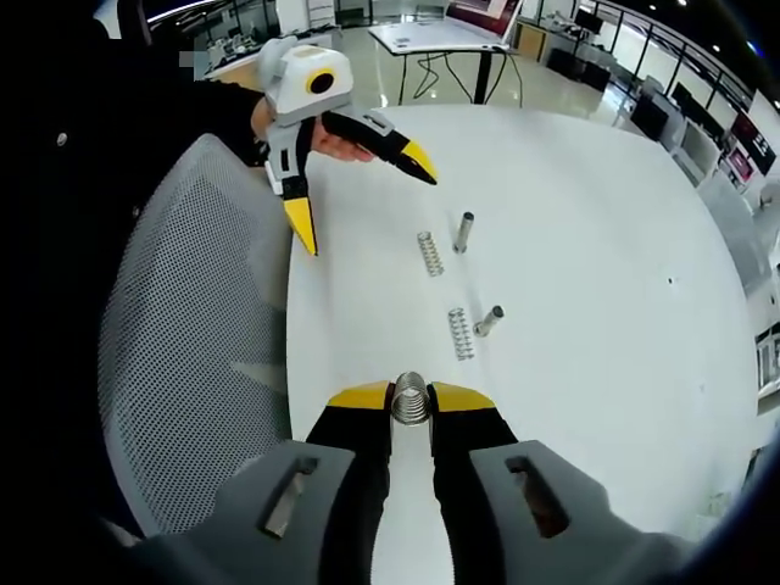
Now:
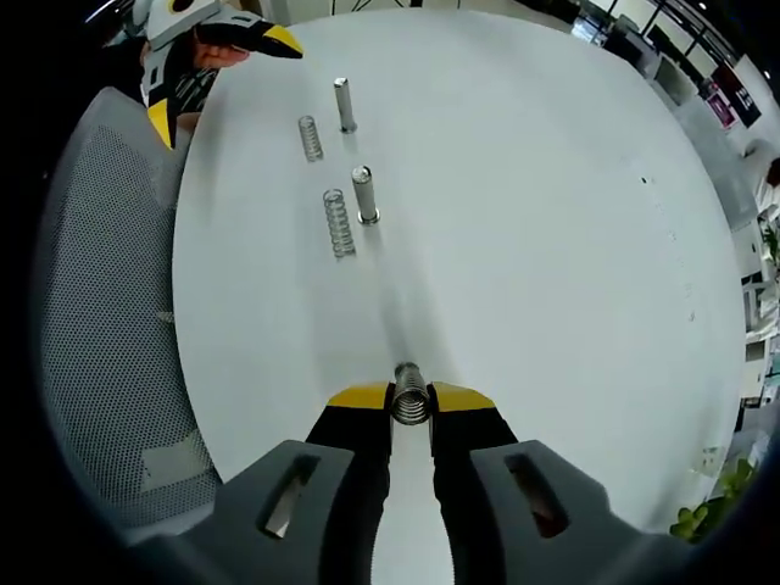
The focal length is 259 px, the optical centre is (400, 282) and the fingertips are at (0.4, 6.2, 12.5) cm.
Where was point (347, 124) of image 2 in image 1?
[460, 246]
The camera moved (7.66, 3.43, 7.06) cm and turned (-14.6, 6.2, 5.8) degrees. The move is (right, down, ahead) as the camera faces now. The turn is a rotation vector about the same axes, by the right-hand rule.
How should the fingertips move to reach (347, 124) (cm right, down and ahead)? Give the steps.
In image 1: (460, 246)
Lens distortion: too large to triangulate
Depth ≈ 21.1 cm
Right of the camera ≈ -5.0 cm
Down from the camera ≈ -15.0 cm
From the fingertips = (right, down, depth) - fingertips = (-5.0, -15.0, 21.1) - (0.4, 6.2, 12.5) = (-5.4, -21.2, 8.6) cm
If I closed now, would that point be between the fingertips? no
